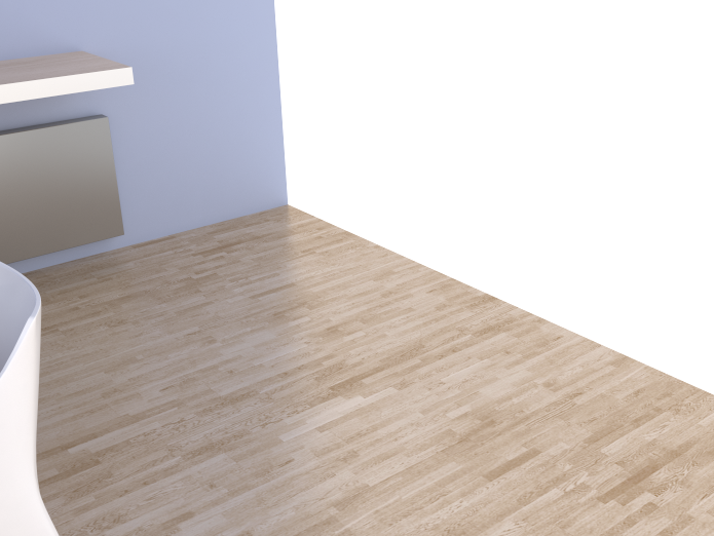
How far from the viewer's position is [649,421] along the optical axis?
8.40 feet

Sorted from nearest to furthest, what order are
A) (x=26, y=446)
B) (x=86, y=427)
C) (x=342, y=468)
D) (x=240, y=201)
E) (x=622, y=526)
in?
(x=26, y=446) < (x=622, y=526) < (x=342, y=468) < (x=86, y=427) < (x=240, y=201)

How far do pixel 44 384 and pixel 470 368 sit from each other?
52.2 inches

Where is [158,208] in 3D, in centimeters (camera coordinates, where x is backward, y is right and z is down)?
(-401, -86, -26)

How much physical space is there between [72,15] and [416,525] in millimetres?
2419

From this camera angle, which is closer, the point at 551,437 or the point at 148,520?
the point at 148,520

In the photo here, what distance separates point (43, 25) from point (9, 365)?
235 centimetres

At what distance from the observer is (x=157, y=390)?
9.33 feet

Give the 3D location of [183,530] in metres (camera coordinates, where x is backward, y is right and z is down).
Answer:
(-2.23, -0.41, 0.63)

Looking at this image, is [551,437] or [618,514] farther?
[551,437]

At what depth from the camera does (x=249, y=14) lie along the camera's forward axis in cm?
399

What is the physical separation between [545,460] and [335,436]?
0.58 m

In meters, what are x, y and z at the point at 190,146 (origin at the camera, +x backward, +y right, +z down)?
(-4.02, -0.72, -0.53)

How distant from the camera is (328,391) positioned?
2792 millimetres

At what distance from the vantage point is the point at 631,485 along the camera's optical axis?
2298 millimetres

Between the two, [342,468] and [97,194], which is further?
[97,194]

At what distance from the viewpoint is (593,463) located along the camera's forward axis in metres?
2.39

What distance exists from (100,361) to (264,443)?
0.77 meters

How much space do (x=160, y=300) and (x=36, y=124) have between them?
2.81 ft

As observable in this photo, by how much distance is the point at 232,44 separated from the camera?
399 centimetres

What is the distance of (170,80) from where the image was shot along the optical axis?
12.7 feet

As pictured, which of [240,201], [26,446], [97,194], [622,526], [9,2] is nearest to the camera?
[26,446]

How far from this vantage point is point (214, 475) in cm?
243
